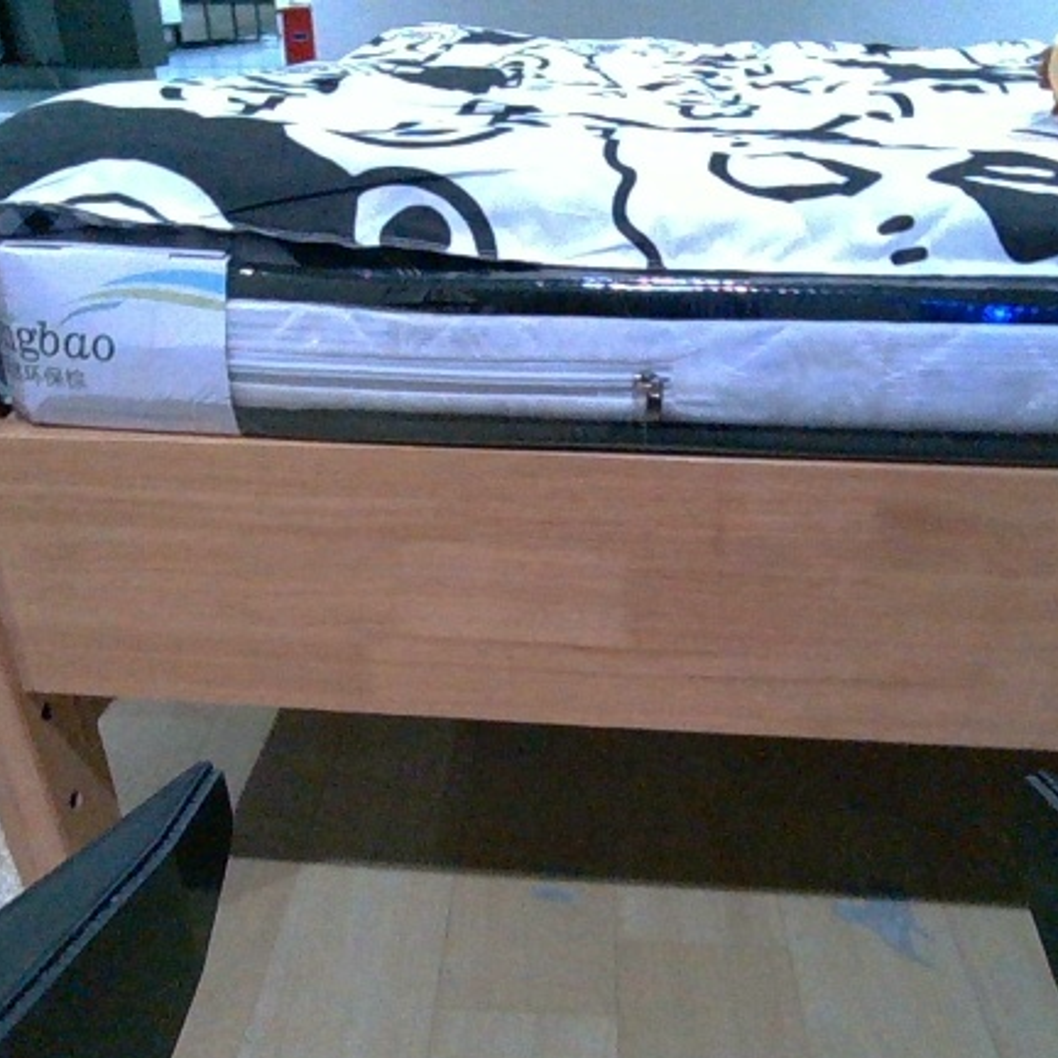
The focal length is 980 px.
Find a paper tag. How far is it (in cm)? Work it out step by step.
Location: (106, 329)
Edge pixels: (108, 427), (117, 249)
Size in the image = √((117 - 108)² + (427 - 249)²) = 178 px
True size ≈ 8.3 cm
Depth = focal length × true size / size in the image = 980 × 8.3 / 178 = 45.7 cm
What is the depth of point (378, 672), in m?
0.532
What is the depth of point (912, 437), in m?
0.446
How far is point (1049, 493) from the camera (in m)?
0.450
